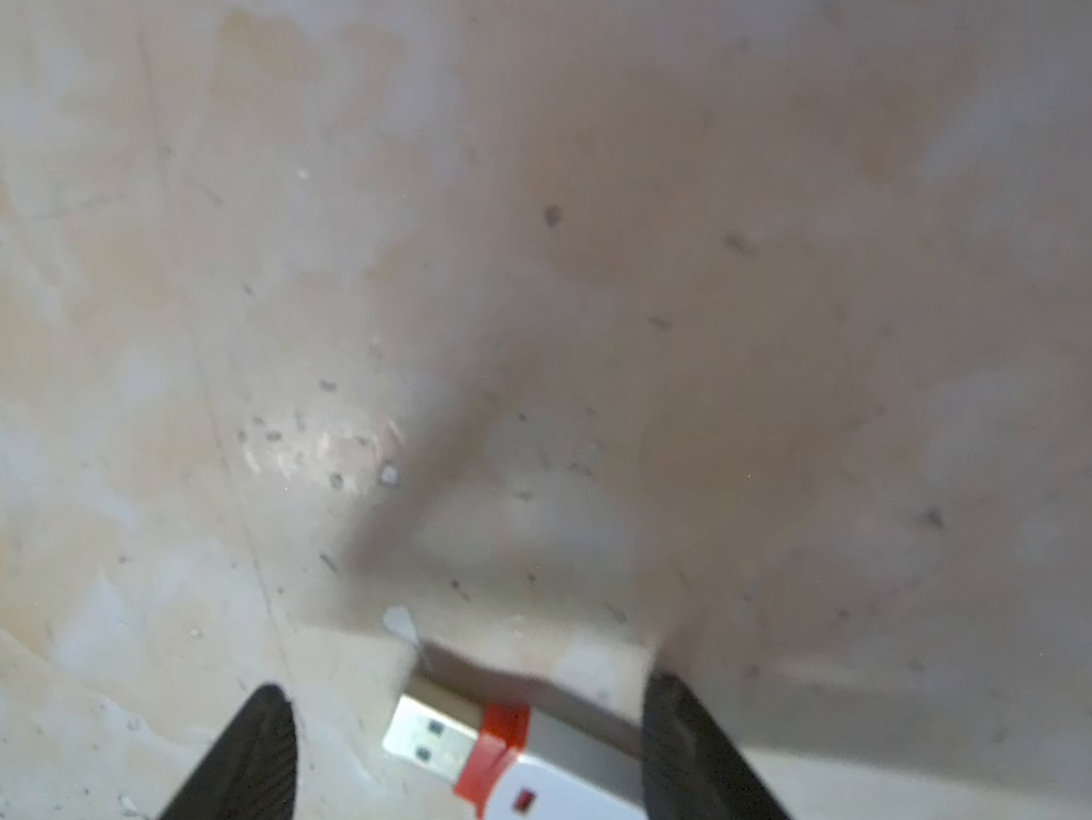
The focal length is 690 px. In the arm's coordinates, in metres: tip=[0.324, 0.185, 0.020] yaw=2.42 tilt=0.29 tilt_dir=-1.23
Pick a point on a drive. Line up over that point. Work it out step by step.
Drive: pixel (553, 782)
Where the gripper would land: (490, 659)
Error right in the picture ≈ 0.011 m
Error up in the picture ≈ -0.017 m
Picture right, in the arm's axes = (cos(yaw), sin(yaw)) = (cos(2.42), sin(2.42)) = (-0.751, 0.661)
Picture up, in the arm's axes = (-sin(yaw), cos(yaw)) = (-0.661, -0.751)
Move = error right * picture right + error up * picture up = 0.011 * (-0.751, 0.661) + (-0.017) * (-0.661, -0.751) = (0.003, 0.020) m
New position = tip + move = (0.324, 0.185) + (0.003, 0.020) = (0.327, 0.205) m
Distance to move = sqrt(0.003^2 + 0.020^2) = 0.02022 m
Lined up before moving (within 0.02 m)? 0.02022 >= 0.02, so no
